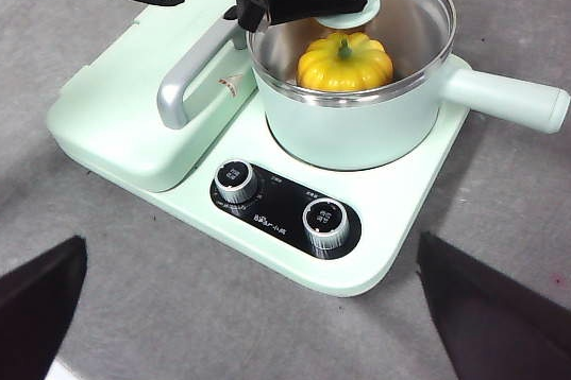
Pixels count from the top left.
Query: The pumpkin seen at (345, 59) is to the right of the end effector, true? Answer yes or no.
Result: Yes.
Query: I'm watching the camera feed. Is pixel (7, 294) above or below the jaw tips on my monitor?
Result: Below.
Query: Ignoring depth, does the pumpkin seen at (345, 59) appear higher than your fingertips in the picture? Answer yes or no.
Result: Yes.
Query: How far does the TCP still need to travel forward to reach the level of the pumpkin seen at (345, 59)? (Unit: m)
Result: About 0.294 m.
